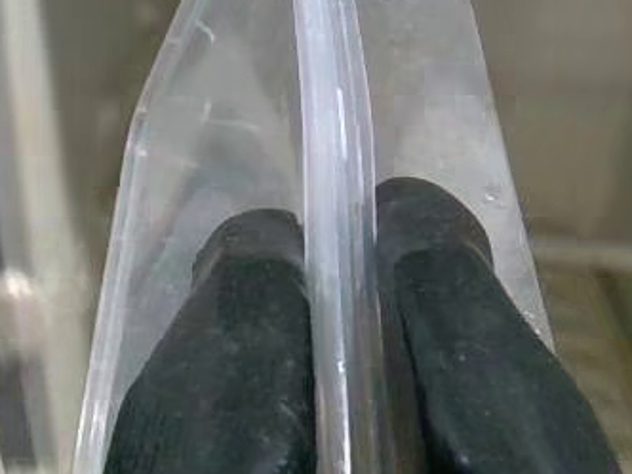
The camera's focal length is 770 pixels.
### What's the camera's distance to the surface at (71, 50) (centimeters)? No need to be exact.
I'd estimate 32cm.

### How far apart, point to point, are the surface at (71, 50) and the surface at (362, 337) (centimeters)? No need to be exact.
28cm or so.

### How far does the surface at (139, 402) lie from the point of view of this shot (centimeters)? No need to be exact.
That's 6cm.

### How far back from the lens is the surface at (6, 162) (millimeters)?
It's about 287mm away.

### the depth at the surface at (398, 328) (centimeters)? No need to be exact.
That's 7cm.

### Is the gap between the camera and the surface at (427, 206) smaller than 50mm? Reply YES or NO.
NO

